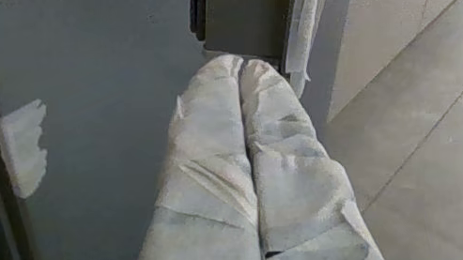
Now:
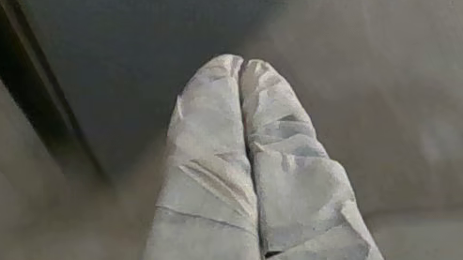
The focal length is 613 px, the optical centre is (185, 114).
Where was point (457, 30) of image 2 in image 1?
out of view
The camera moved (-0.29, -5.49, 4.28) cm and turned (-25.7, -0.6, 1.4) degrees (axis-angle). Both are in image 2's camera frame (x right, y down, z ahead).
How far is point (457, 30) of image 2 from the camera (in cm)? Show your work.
In image 1: out of view, so can't triangulate
Estimated depth ≈ 106.9 cm
